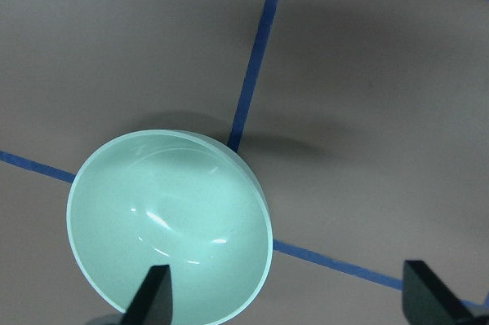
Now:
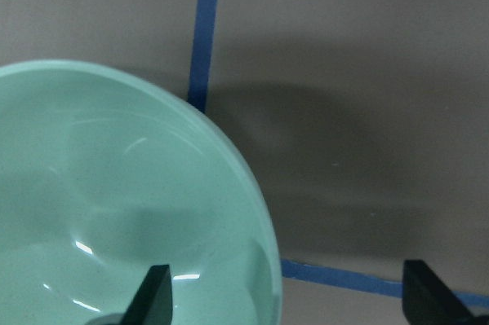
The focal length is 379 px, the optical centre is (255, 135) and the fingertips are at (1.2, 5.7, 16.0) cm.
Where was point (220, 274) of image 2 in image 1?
[236, 242]
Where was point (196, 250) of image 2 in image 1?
[224, 227]
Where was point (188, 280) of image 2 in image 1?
[218, 243]
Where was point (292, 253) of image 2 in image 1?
[279, 236]
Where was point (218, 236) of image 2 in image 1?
[238, 221]
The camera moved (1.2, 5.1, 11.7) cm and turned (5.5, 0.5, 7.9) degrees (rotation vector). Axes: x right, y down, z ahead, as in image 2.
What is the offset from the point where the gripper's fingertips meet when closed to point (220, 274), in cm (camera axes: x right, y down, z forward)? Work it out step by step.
Same point in image 1: (236, 242)
Lens distortion: small
With the camera's turn undone = (236, 242) rotated by (-5.5, -0.5, -7.9) degrees = (250, 284)
Disparity in x = 250 − 220 = 30 px
Pixels from centre = 250 − 255 = -5 px
Depth = (focal length × move right − pixels from centre × move ahead) ÷ disparity = (379 × 1.2 − (-5) × 11.7) ÷ 30 = (454.8 − (-58.5)) ÷ 30 = 513.3 ÷ 30 = 17.1 cm
Right of the camera = (x − centre x) × depth ÷ focal length = (220 − 255) × 17.1 ÷ 379 = -1.6 cm
Down from the camera = (y − centre y) × depth ÷ focal length = (274 − 135) × 17.1 ÷ 379 = 6.3 cm
From the fingertips = (right, down, depth) − fingertips = (-1.6, 6.3, 17.1) − (1.2, 5.7, 16.0) = (-2.8, 0.6, 1.1) cm
Would the fingertips close on that exact spot? maybe
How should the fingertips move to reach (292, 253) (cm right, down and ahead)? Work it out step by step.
Same point in image 1: (279, 236)
Lens distortion: small, but the parallax is too slight for a reliable depth
Depth by eye ≈ 19.2 cm
Right of the camera = (x − centre x) × depth ÷ focal length = (292 − 255) × 19.2 ÷ 379 = 1.9 cm
Down from the camera = (y − centre y) × depth ÷ focal length = (253 − 135) × 19.2 ÷ 379 = 6.0 cm
From the fingertips = (right, down, depth) − fingertips = (1.9, 6.0, 19.2) − (1.2, 5.7, 16.0) = (0.7, 0.3, 3.2) cm
Would the fingertips close on that exact spot? no
